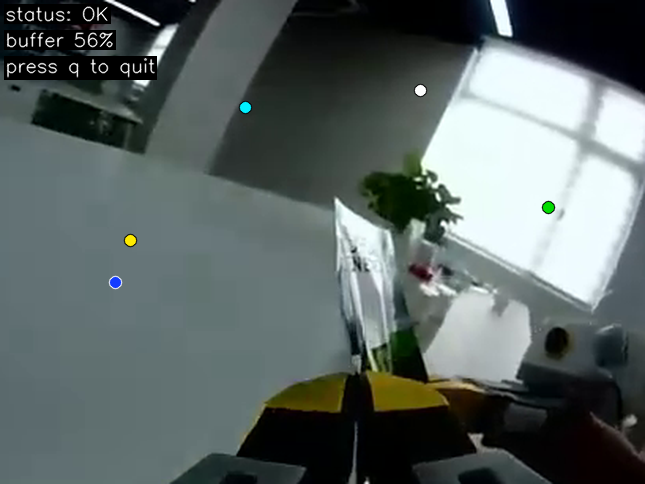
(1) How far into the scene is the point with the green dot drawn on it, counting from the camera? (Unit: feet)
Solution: I'd estimate 6.6 feet.
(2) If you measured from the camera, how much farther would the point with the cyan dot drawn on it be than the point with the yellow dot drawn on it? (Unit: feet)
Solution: The point with the cyan dot drawn on it is 10.6 feet farther back.
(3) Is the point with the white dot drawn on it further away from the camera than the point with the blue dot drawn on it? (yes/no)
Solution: Yes.
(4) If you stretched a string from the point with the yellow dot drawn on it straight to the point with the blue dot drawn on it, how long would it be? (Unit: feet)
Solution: About 0.4 feet, straight-line.
